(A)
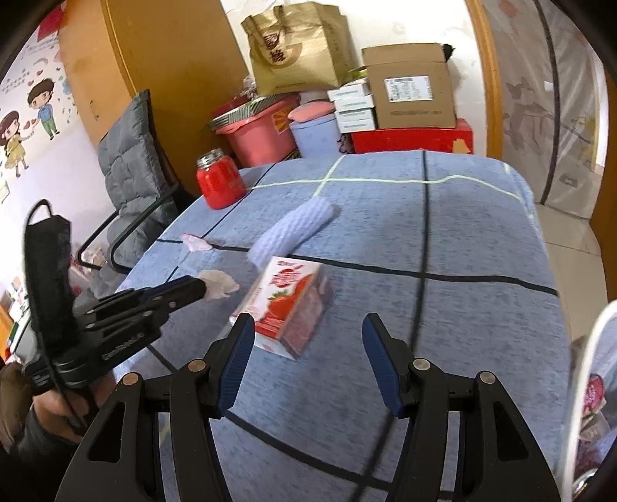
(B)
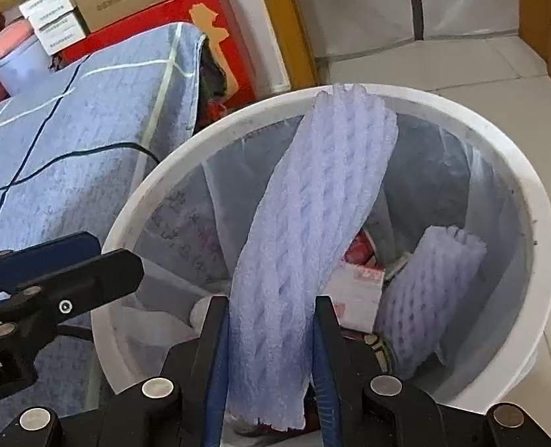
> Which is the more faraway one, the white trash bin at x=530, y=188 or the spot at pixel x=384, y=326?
the spot at pixel x=384, y=326
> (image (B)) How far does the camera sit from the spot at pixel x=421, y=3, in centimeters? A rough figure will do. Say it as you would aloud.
one hundred fourteen centimetres
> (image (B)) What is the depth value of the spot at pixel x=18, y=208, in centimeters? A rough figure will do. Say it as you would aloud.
twenty-nine centimetres
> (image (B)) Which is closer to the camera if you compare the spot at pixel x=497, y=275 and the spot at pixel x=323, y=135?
the spot at pixel x=323, y=135
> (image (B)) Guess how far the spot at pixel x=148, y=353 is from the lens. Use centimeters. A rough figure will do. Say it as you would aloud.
twenty centimetres
